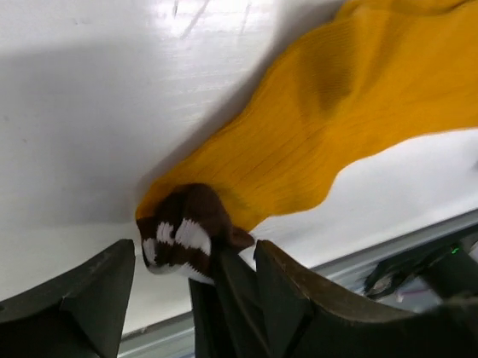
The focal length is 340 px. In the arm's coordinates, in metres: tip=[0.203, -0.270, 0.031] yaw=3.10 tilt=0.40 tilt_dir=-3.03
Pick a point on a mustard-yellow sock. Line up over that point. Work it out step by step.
Mustard-yellow sock: at (384, 76)
Where the gripper would land: (186, 229)
Error right in the picture ≈ 0.098 m
Error up in the picture ≈ 0.052 m
Picture right, in the arm's axes = (cos(yaw), sin(yaw)) = (cos(3.10), sin(3.10)) = (-0.999, 0.042)
Picture up, in the arm's axes = (-sin(yaw), cos(yaw)) = (-0.042, -0.999)
Move = error right × picture right + error up × picture up = 0.098 × (-0.999, 0.042) + 0.052 × (-0.042, -0.999) = (-0.100, -0.048) m
New position = tip + move = (0.203, -0.270) + (-0.100, -0.048) = (0.103, -0.318) m
Distance to move = √((-0.100)² + (-0.048)²) = 0.111 m
Lined up already (within 0.02 m)? 0.111 ≥ 0.02, so no
